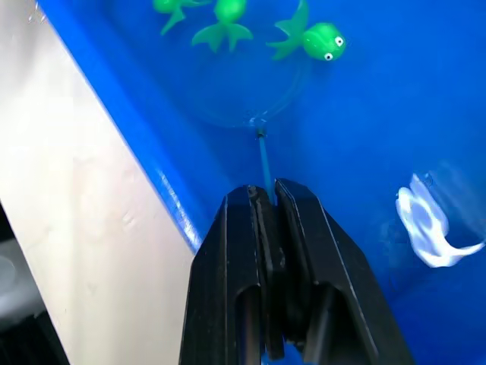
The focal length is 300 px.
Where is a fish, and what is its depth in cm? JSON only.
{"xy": [317, 39], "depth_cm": 14.1}
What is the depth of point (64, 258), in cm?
20.5
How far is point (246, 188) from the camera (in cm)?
8.3
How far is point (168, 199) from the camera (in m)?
0.099
